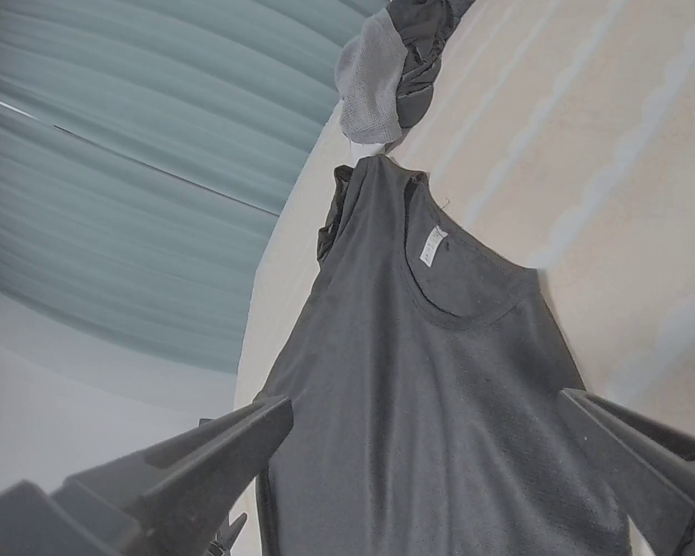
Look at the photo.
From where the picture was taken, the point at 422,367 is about 20 cm away.
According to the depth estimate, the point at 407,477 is 18 cm from the camera.
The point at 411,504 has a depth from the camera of 16 cm.
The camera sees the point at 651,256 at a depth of 8 cm.
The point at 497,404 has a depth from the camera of 13 cm.
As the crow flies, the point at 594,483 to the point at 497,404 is 6 cm.
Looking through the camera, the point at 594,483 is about 8 cm away.
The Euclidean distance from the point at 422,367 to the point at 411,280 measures 7 cm.
